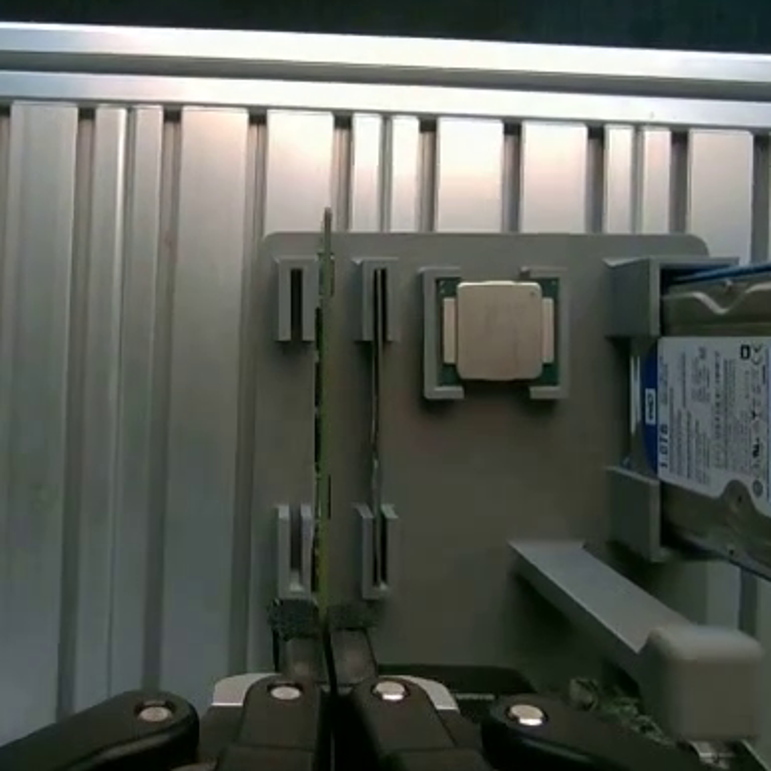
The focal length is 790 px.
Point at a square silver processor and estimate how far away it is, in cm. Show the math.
Location: (497, 313)
Opposite edges: (500, 281), (500, 379)
Apparent size = 379 − 281 = 98 px
Actual size ≈ 4.3 cm
Distance = focal length × actual size ÷ apparent size = 790 × 4.3 ÷ 98 = 34.7 cm
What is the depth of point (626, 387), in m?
0.36
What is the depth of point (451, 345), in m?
0.34
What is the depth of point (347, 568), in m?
0.35
